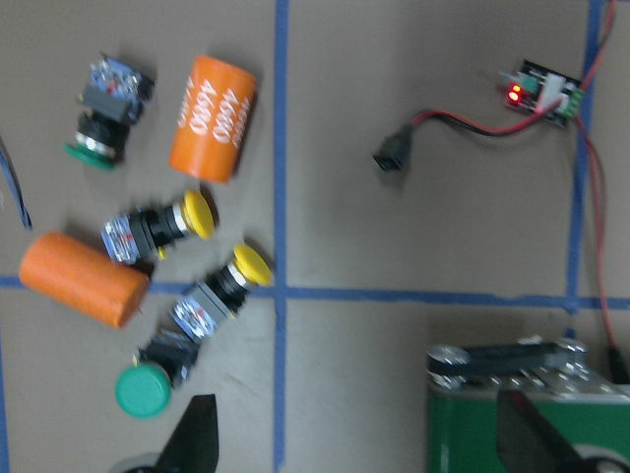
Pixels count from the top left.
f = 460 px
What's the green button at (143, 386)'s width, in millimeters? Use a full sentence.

For the green button at (143, 386), the width is 36 mm.

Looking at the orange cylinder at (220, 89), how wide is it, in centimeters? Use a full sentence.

Measured across, the orange cylinder at (220, 89) comes to 4.5 cm.

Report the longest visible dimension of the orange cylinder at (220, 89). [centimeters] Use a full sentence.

The estimated length of the orange cylinder at (220, 89) is 7.9 cm.

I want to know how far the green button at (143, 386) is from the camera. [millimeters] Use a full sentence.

The green button at (143, 386) appears at a camera distance of 308 mm.

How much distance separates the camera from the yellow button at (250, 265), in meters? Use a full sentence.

The z-distance from the camera to the yellow button at (250, 265) is 0.342 m.

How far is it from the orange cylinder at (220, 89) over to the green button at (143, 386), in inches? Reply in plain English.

Straight-line distance, the orange cylinder at (220, 89) to the green button at (143, 386): 8.2 in.

